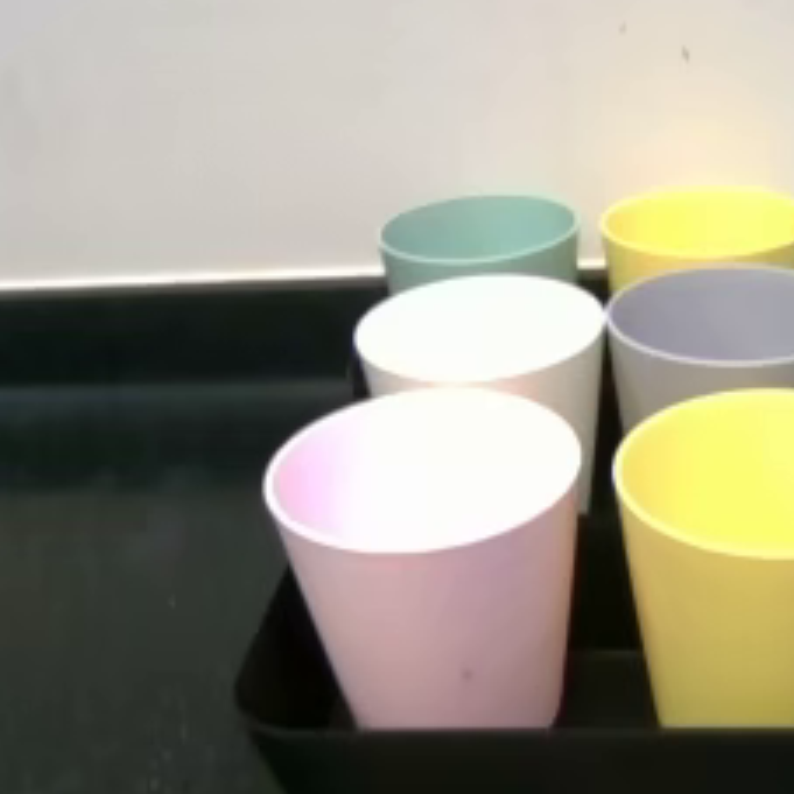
If the arm adds an item to the right end of the row formed by the pink cup at column 421, row 487 and the grey cup at column 722, row 327, which one does it go next to, the grey cup at column 722, row 327 or the pink cup at column 421, row 487?
A) the grey cup
B) the pink cup
A
If the aim is to nudge the pink cup at column 421, row 487 so it ends up further from the grey cup at column 722, row 327, should the gripper contact the pink cup at column 421, row 487 on its right or left side from the camera's perspective?
A) right
B) left
A
If this photo were rotated 90 degrees clockwise, would the yellow cup at column 778, row 480 end up nearer the top or bottom?
A) top
B) bottom
B
To slide the yellow cup at column 778, row 480 to the nearest side edge of the photo, which way should it move, right or left?
A) right
B) left
A
